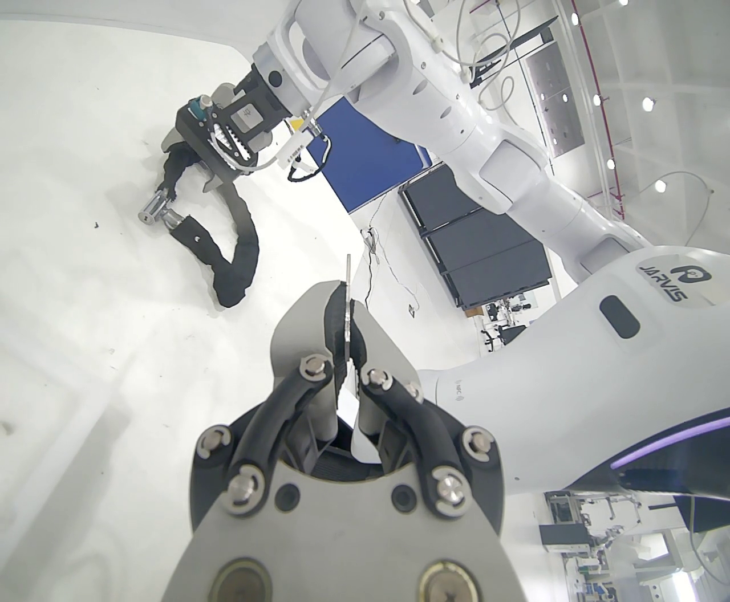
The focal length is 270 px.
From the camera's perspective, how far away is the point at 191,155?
0.348 meters

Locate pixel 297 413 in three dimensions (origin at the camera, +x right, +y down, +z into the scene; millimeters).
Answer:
(-15, 31, 79)

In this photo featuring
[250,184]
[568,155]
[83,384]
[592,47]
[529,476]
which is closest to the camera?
[83,384]

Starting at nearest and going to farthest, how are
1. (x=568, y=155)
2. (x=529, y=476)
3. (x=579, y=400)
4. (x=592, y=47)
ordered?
(x=579, y=400)
(x=529, y=476)
(x=592, y=47)
(x=568, y=155)

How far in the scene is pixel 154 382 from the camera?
0.870 feet

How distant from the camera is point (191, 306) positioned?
0.324m

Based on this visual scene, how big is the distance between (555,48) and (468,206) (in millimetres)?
2925

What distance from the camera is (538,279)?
423.3 centimetres

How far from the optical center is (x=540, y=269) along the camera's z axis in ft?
13.604

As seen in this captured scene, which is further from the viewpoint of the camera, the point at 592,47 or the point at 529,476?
the point at 592,47

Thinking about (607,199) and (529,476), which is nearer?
(529,476)

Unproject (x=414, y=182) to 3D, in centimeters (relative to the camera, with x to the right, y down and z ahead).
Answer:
(102.3, -192.9, 423.2)

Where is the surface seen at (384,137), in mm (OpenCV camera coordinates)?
(145, -682, 1091)

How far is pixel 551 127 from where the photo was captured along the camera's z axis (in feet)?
14.730

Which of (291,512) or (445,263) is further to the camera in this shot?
(445,263)

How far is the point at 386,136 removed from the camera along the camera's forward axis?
108.8 centimetres

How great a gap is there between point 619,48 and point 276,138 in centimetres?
563.6

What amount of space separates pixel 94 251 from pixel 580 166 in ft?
22.540

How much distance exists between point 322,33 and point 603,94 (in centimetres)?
639.8

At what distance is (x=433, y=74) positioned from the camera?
0.880 feet

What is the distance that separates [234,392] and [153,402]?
92 millimetres

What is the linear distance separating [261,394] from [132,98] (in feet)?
1.443

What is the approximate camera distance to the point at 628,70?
326.7 cm
